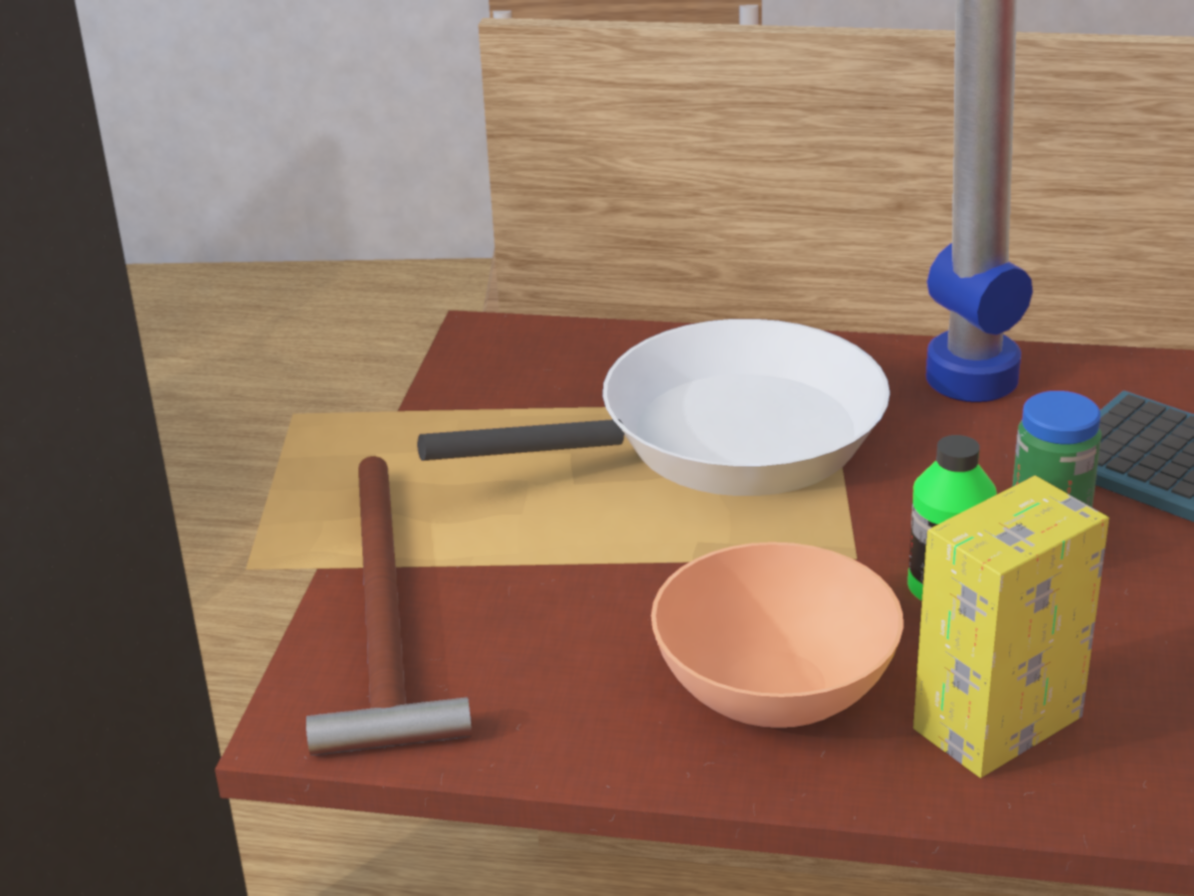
What's the depth to the surface at x=757, y=686? 1.31 m
If I drew a straight line from the surface at x=178, y=98 to the bowl @ x=776, y=631, how long would it be? 2.79 m
Depth of the box @ x=1008, y=623 from the viewer? 1.17 m
Give me the depth of the surface at x=937, y=389. 1.64 m
Does the camera see the hammer @ x=384, y=648 from a shorter distance than the pan @ x=717, y=408? Answer yes or no. Yes
What is the Euclidean distance between the box @ x=1008, y=623 and the surface at x=1001, y=486? 0.36 m
Estimate the camera's range to the bowl @ x=776, y=631. 1.35 m
